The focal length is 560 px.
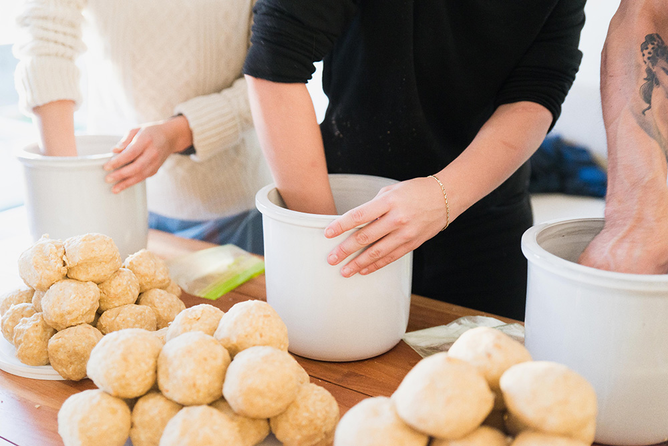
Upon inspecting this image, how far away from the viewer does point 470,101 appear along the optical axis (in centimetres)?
110

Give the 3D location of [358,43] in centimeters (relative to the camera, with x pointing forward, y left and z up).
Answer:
(107, -5, 34)

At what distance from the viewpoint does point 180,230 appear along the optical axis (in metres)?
1.55

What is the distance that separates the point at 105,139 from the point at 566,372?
41.1 inches

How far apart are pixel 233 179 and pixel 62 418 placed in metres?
0.99

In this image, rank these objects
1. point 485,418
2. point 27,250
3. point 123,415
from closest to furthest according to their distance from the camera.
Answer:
point 485,418, point 123,415, point 27,250

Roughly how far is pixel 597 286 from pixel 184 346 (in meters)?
0.44

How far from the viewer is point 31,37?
3.84 ft

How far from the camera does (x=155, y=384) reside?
60cm

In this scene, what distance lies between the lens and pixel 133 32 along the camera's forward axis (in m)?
1.33

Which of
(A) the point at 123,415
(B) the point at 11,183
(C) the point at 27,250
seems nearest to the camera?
(A) the point at 123,415

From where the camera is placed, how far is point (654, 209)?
701 mm

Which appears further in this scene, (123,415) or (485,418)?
(123,415)

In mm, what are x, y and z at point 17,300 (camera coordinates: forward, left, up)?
(849, 479, -118)

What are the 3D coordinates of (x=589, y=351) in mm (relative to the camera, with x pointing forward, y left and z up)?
(645, -294, -148)

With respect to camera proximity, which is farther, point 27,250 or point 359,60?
point 359,60

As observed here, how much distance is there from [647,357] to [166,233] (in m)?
1.10

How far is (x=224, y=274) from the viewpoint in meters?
1.15

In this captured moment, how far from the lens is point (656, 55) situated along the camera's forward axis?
76 centimetres

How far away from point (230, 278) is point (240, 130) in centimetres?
44

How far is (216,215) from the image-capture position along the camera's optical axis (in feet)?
5.09

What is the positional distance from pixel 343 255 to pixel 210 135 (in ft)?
2.22

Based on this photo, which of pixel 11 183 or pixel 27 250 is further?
pixel 11 183
